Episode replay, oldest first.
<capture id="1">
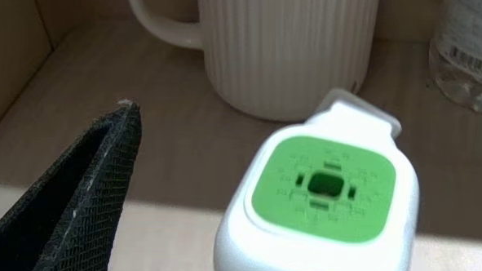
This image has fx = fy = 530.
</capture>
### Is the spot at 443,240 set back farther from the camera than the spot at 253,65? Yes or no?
no

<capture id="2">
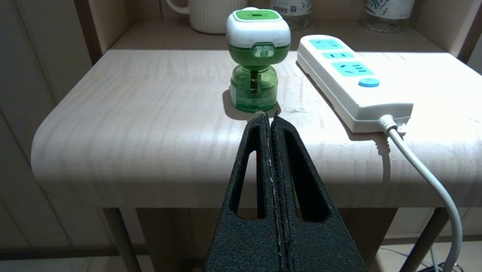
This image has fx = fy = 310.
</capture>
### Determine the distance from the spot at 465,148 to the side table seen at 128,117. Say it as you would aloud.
two hundred ninety-four millimetres

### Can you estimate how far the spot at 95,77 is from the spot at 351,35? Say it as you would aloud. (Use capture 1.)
one hundred forty-three millimetres

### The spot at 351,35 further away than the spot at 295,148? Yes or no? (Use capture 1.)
yes

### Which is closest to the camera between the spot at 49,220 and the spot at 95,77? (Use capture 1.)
the spot at 49,220

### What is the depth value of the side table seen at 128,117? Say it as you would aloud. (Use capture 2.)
two hundred eighty-two millimetres

